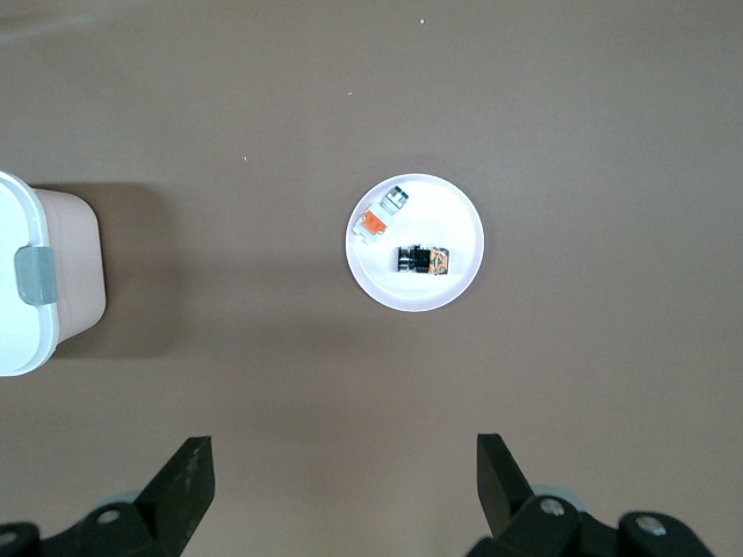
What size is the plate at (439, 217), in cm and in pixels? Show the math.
Real span ≈ 18.4 cm
Opposite edges: (415, 174), (415, 311)
Apparent span = 311 - 174 = 137 px
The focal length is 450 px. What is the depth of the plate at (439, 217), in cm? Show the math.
Distance = focal length × real span / apparent span = 450 × 18.4 / 137 = 60.4 cm
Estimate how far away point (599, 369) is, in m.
0.62
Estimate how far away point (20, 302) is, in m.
0.50
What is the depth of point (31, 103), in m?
0.62
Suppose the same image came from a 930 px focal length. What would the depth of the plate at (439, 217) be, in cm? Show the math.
Distance = focal length × real span / apparent span = 930 × 18.4 / 137 = 124.9 cm
